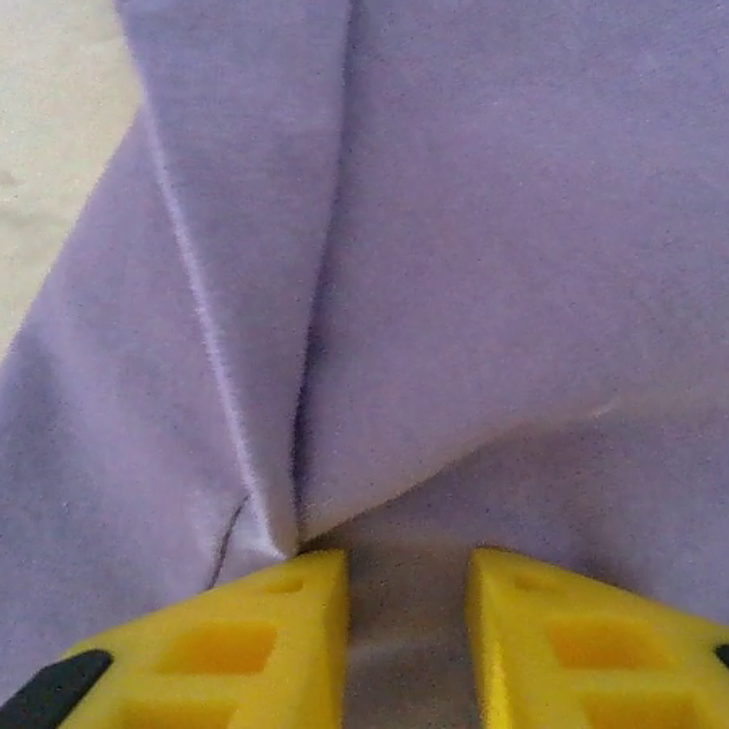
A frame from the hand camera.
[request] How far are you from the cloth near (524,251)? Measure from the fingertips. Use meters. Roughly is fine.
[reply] 0.05 m
